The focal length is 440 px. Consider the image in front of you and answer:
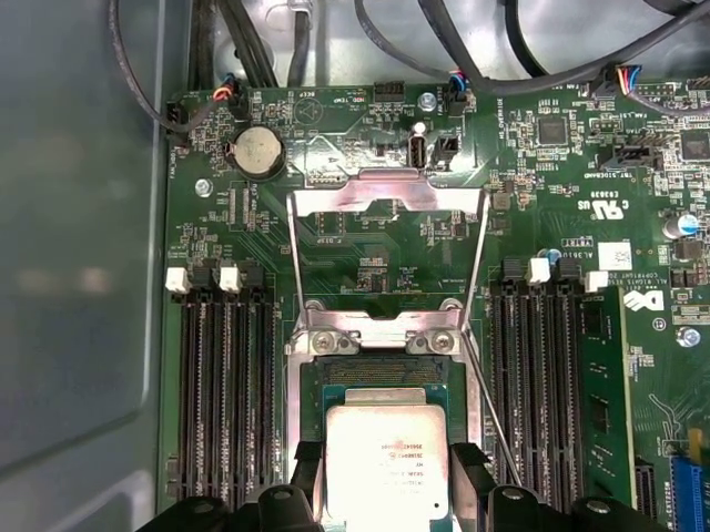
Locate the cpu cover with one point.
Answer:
(389, 191)

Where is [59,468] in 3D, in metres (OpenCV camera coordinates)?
(-0.083, 0.056, 0.123)

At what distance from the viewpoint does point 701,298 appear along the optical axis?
0.17 metres

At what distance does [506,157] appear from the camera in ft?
0.59

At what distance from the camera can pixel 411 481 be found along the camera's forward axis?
149 millimetres

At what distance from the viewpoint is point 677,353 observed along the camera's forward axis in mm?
171

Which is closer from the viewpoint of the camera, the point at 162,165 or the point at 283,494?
the point at 283,494

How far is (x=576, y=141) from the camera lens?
0.593ft

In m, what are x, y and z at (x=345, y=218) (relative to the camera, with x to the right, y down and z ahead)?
(-0.003, -0.022, 0.181)

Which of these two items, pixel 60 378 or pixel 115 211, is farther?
pixel 115 211

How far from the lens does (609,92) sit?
7.03 inches

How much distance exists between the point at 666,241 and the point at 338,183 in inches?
5.31

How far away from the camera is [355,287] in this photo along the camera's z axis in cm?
17.8

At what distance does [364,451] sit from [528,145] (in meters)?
0.14

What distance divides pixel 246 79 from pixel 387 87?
0.227 feet

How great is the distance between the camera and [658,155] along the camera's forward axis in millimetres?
177

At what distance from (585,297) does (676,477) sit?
78mm

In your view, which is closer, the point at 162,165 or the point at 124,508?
the point at 124,508
